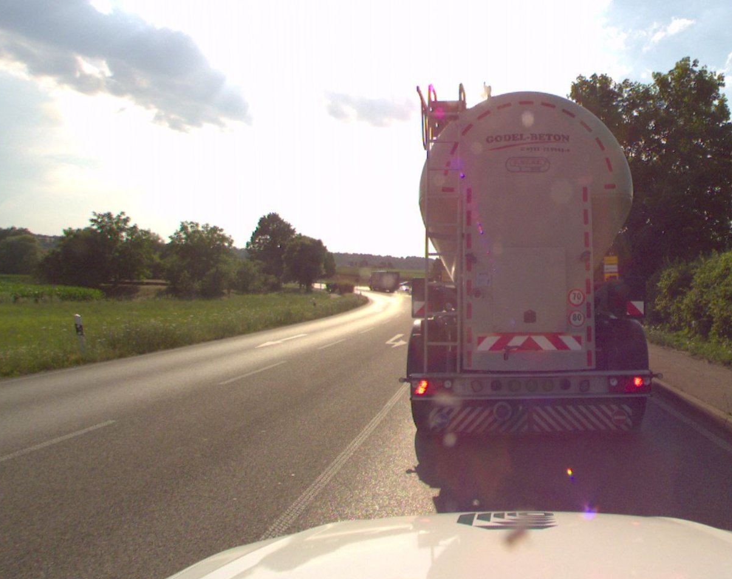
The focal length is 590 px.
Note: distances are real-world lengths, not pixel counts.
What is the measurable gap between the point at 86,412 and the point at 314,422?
315 cm

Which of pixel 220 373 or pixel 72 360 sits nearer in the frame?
pixel 220 373

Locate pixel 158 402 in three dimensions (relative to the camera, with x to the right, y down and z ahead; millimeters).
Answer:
(-2748, 1552, 9099)

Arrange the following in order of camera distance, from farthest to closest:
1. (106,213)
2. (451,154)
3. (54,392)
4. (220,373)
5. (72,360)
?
(106,213)
(72,360)
(220,373)
(54,392)
(451,154)

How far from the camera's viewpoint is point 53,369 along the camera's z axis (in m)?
13.5

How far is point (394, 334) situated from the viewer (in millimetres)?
21019

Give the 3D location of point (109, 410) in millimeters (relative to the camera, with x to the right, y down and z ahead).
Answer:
(-3175, 1540, 8570)

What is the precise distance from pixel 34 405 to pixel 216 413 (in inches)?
106

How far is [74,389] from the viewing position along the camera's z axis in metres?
10.7

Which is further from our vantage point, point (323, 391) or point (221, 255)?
point (221, 255)

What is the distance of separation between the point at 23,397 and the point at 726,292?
1296 cm

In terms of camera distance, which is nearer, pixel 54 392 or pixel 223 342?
pixel 54 392

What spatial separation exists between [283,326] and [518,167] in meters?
22.0

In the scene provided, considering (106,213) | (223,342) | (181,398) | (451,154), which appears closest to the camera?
(451,154)

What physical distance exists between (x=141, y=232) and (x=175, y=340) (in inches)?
2725

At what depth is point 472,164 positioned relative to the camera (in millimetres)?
6239

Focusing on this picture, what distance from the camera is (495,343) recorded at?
5.87m

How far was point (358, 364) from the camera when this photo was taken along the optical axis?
12.9 m

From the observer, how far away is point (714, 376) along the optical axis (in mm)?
8520

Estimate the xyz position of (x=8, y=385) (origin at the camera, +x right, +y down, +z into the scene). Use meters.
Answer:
(-5.72, 1.57, 11.41)

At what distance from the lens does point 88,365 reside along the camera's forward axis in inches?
560

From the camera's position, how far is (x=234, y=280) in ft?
246

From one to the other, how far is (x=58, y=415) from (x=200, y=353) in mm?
7758
